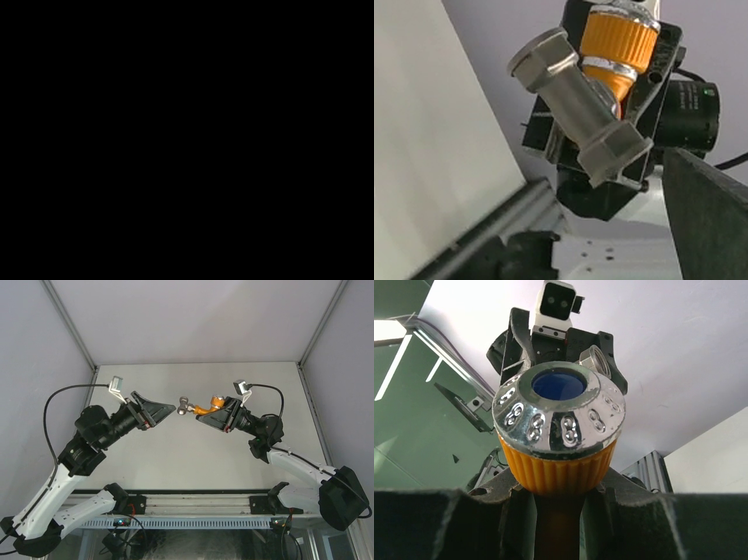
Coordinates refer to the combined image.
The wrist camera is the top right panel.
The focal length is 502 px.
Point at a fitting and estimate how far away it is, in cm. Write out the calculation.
Pixel: (579, 111)
Opposite edges: (526, 43), (625, 167)
Size in the image = sqrt((625 - 526)^2 + (167 - 43)^2) = 159 px
Physical size ≈ 5.2 cm
Distance from the camera = focal length * physical size / size in the image = 502 * 5.2 / 159 = 16.4 cm
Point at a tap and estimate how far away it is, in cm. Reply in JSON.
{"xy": [617, 46], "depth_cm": 25.3}
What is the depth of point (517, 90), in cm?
93.0
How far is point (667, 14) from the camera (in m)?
0.788
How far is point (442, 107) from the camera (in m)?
0.781
